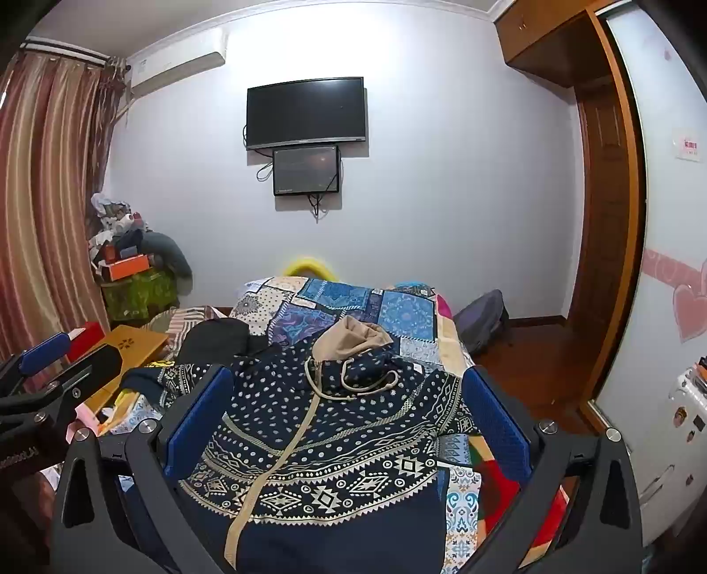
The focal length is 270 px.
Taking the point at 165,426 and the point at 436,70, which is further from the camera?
the point at 436,70

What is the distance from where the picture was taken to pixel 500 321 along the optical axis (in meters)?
1.526

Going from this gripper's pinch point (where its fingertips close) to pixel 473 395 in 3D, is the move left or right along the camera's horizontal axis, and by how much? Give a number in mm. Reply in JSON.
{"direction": "right", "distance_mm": 56}

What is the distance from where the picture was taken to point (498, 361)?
1443mm

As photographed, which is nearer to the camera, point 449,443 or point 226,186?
point 449,443

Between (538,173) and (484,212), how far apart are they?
0.580 meters

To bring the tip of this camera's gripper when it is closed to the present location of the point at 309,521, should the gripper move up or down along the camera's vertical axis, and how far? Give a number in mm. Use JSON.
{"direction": "down", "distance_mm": 200}

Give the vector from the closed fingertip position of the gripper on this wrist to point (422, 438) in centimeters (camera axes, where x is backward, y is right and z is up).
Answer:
(-18.7, 10.1, -15.5)

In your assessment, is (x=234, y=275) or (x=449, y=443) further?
(x=234, y=275)

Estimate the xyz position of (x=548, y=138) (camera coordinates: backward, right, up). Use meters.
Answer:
(-1.336, 1.489, 1.142)

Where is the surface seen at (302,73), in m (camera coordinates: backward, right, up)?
(-1.274, -0.268, 1.369)

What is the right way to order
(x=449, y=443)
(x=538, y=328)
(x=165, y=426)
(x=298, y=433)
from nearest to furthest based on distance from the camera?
(x=165, y=426) < (x=449, y=443) < (x=298, y=433) < (x=538, y=328)

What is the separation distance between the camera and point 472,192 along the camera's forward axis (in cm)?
152.4

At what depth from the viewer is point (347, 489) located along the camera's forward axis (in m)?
0.253

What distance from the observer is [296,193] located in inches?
58.98

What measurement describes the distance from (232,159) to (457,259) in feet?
5.231

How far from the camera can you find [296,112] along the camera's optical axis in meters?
1.325

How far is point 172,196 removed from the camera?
153.0cm

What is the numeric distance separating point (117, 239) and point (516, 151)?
104.79 inches

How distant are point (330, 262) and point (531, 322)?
65.74 inches

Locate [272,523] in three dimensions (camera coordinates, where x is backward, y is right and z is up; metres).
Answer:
(-0.202, -0.075, -0.240)

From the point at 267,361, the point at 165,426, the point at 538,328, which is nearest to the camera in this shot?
the point at 165,426

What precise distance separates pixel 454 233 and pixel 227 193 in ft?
4.823

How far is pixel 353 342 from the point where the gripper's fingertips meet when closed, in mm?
477

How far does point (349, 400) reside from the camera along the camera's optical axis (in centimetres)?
48.6

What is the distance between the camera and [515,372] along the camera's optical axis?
1326 millimetres

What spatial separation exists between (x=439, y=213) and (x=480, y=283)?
578mm
